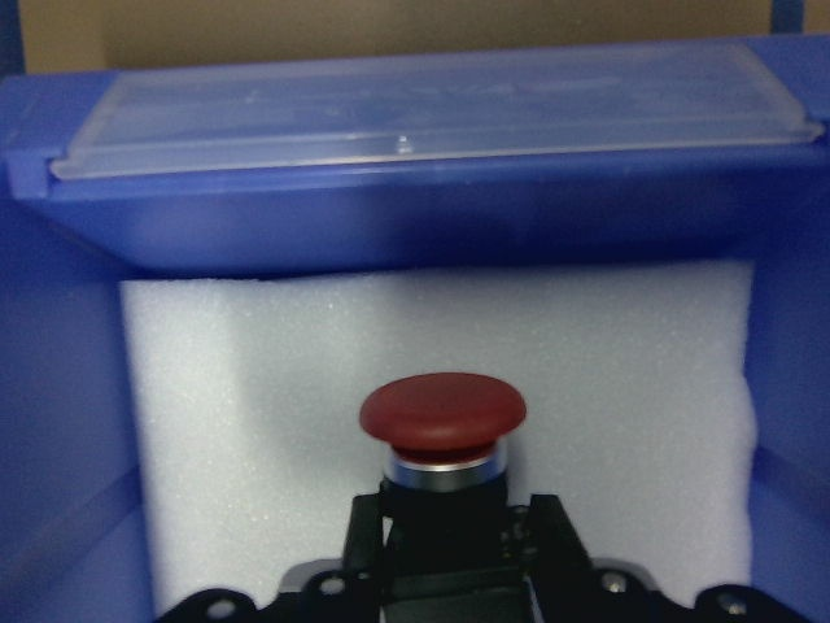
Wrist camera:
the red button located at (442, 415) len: 1.5 inches.
